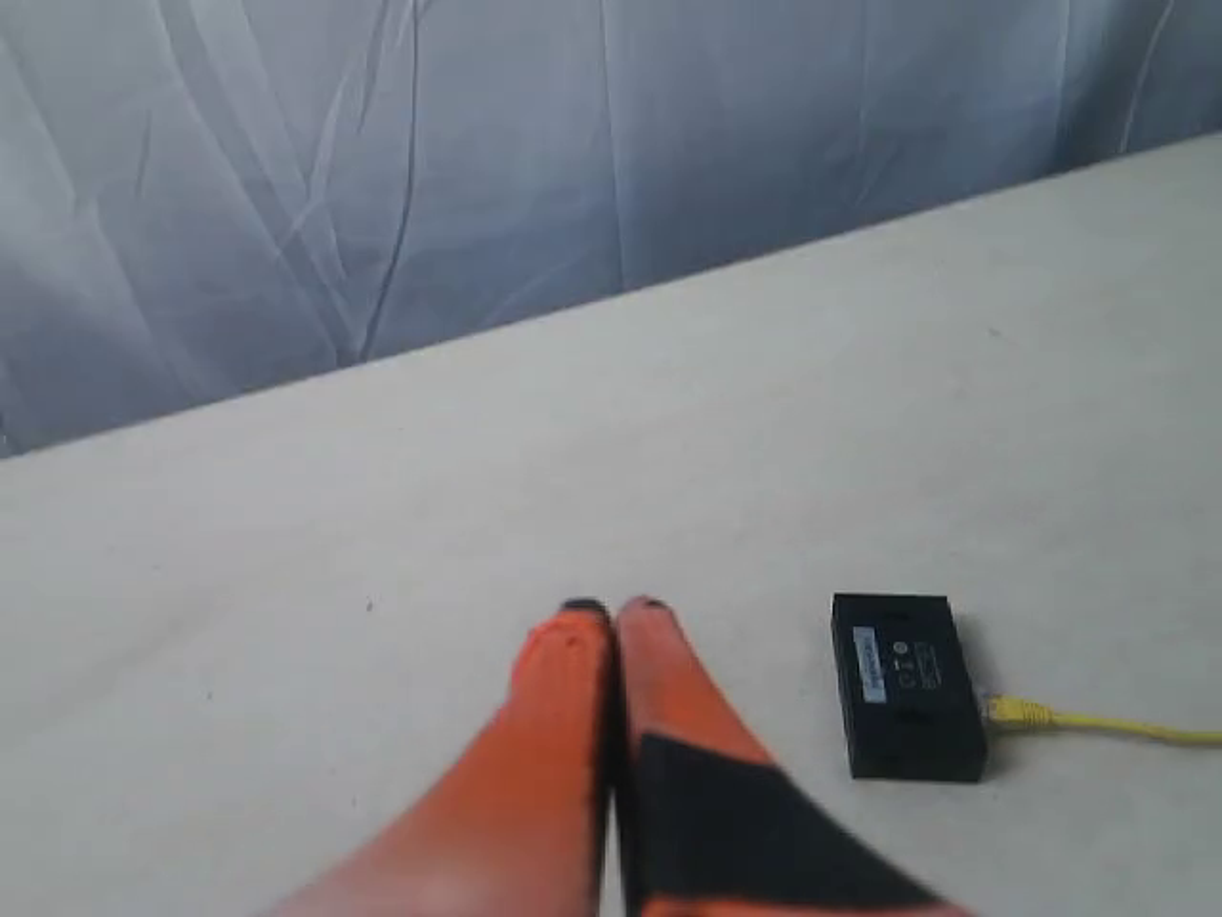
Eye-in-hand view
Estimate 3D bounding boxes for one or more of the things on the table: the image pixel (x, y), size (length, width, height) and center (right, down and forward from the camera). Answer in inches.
- black electronic box: [909, 705]; [3.2, 2.2, 1.3]; [5.0, 4.1, 16.8] in

